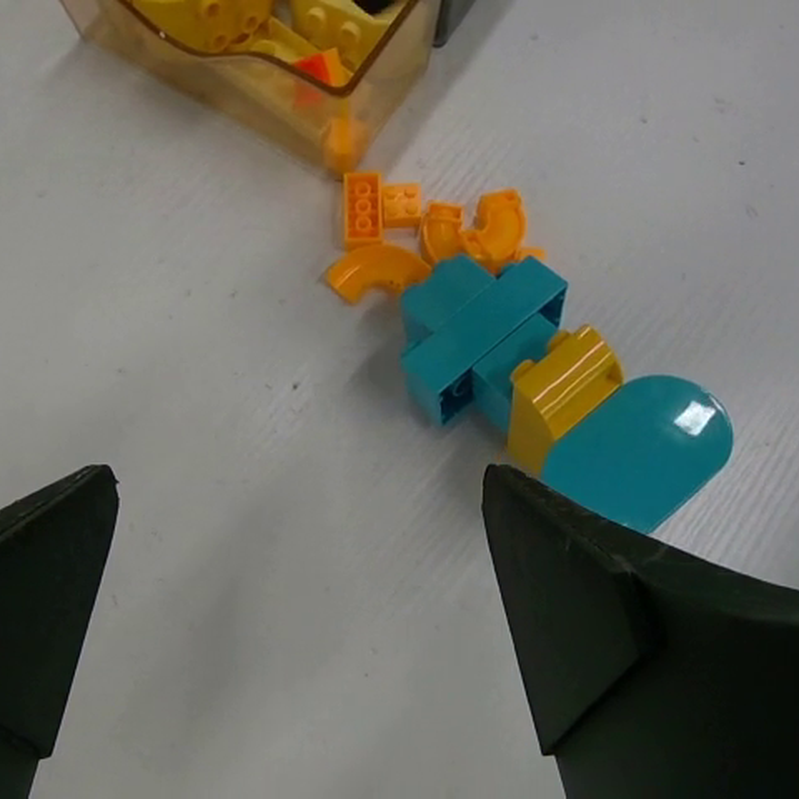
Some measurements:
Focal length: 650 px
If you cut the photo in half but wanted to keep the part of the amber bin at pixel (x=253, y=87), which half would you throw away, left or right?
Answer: Right
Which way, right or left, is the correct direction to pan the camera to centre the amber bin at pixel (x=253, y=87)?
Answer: Left
